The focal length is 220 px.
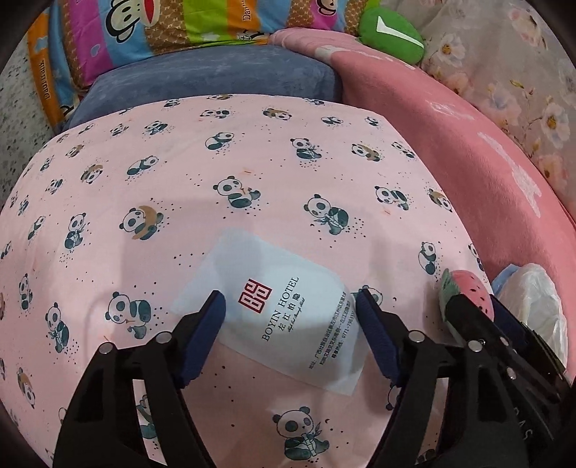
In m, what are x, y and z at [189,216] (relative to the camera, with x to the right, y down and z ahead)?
(-0.071, -0.013, 0.147)

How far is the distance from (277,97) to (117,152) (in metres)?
0.23

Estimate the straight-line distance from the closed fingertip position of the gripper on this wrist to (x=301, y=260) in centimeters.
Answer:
2.3

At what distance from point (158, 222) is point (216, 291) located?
7.4 cm

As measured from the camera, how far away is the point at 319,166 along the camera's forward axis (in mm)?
197

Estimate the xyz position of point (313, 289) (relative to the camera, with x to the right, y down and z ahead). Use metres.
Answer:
(0.015, 0.034, 0.132)

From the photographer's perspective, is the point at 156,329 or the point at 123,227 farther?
the point at 123,227

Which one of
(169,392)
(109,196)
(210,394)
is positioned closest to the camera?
(169,392)

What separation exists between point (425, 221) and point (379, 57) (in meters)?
0.73

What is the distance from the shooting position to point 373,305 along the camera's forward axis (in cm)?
10.3

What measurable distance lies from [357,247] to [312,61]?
24.72 inches

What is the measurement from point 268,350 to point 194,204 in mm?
113

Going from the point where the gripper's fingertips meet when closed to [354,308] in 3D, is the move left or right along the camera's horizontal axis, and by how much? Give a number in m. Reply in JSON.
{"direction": "right", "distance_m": 0.041}

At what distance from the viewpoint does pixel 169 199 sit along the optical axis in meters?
0.15

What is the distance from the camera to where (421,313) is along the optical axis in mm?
131

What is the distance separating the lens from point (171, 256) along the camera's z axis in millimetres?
129

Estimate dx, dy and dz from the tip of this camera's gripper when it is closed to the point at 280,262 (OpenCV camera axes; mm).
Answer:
(-5, -16, 8)

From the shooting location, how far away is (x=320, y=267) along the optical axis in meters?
0.14

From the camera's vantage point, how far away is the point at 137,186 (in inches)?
6.12

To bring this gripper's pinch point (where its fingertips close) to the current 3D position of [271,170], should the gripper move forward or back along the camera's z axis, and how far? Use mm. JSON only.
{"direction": "forward", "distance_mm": 54}

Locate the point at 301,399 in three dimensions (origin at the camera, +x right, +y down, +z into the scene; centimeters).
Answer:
(0.7, 8.9, 9.4)

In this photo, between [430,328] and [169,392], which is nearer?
[169,392]

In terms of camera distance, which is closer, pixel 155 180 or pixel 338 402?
pixel 338 402

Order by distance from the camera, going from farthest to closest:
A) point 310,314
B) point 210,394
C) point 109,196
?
point 109,196
point 310,314
point 210,394

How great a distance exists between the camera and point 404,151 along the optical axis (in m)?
0.25

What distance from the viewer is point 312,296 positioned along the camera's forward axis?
0.425 ft

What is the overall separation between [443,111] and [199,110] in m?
0.44
